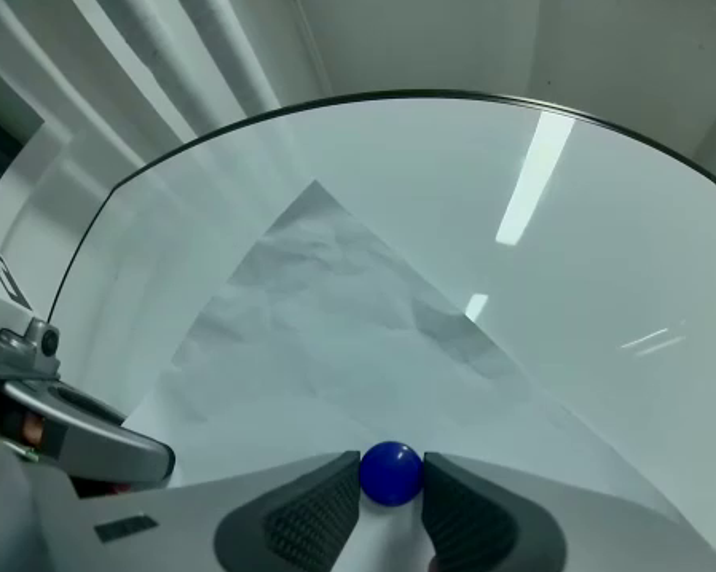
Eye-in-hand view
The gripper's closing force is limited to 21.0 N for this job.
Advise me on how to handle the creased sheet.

Lift it gently by an edge so it doesn't tear or crease further.

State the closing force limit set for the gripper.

The gripper's closing force is limited to 21.0 N.

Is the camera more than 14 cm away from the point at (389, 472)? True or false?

False.

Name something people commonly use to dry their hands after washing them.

A towel

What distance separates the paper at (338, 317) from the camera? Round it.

14 cm.

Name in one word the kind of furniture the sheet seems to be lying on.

Table

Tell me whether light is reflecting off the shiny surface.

Yes, it is.

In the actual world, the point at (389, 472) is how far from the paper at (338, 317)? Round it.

8 cm.

